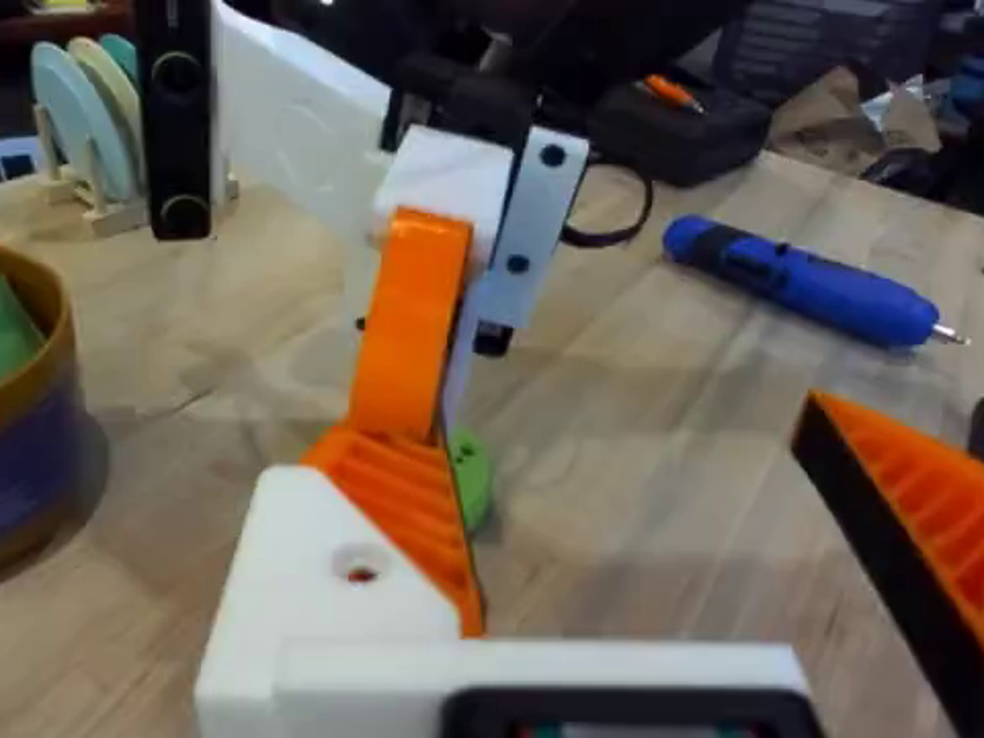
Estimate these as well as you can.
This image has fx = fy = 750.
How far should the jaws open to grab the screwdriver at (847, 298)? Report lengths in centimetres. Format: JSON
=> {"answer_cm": 4.3}
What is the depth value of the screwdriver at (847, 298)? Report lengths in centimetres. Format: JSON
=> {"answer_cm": 54.2}
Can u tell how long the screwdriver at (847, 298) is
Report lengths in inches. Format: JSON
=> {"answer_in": 9.4}
